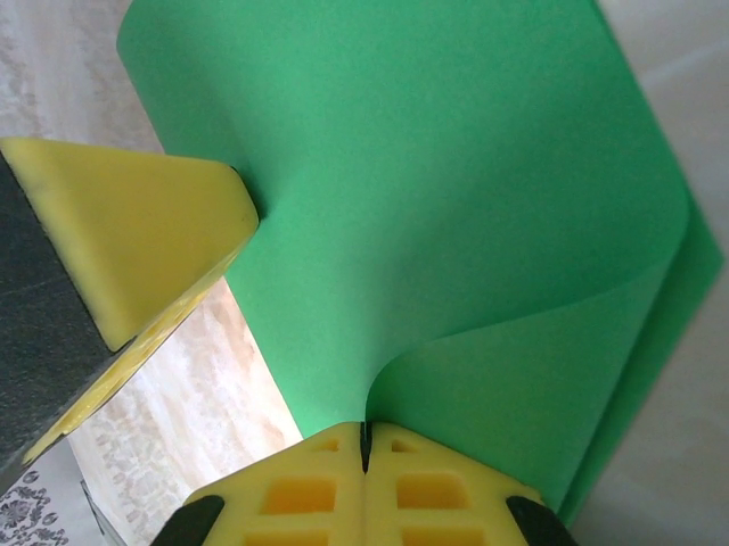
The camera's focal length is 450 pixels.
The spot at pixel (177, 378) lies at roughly 7 in from the camera.
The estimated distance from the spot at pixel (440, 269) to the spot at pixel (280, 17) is 2 in.
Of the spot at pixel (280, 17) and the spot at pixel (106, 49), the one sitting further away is the spot at pixel (106, 49).
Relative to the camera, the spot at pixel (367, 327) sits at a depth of 3 in.
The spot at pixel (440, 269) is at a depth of 3 in.
